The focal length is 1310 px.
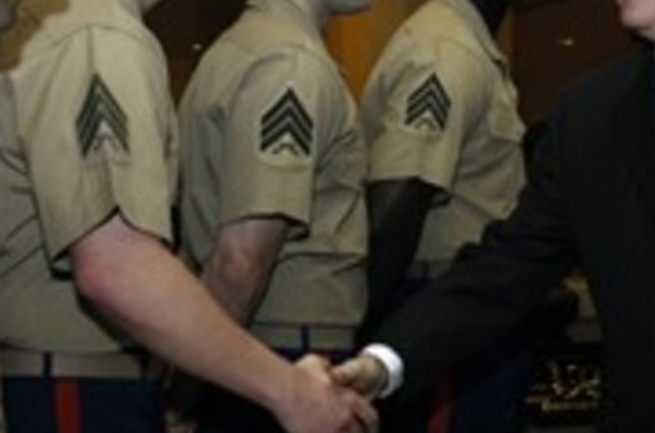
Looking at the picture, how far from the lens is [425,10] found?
2.91 m

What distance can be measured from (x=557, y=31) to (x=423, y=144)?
27.2 ft

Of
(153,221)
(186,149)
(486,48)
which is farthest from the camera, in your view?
(486,48)

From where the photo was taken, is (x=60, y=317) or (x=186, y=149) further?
(x=186, y=149)

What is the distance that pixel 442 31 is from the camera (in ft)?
9.28

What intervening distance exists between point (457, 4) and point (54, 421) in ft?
5.07

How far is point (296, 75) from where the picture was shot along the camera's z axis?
2343mm

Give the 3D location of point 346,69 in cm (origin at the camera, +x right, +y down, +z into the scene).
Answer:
(8, -61, 540)

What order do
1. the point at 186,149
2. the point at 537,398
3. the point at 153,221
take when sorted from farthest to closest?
the point at 537,398 > the point at 186,149 > the point at 153,221

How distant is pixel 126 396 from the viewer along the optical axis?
1.89 meters

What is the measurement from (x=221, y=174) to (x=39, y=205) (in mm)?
651

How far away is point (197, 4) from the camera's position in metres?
11.1

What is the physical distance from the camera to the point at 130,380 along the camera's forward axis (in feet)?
6.23

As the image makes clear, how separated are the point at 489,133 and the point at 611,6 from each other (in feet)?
24.6

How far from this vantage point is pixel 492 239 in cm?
215

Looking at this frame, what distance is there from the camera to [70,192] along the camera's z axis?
170cm

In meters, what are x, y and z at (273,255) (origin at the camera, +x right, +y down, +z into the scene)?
(-0.09, 0.07, 2.28)

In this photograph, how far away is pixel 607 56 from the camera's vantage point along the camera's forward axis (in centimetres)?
1039

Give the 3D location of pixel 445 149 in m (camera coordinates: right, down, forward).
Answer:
(0.24, -0.14, 2.68)

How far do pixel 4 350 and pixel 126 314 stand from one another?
27cm

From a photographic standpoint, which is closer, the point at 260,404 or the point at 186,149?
the point at 260,404

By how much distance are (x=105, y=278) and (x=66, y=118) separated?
221 mm
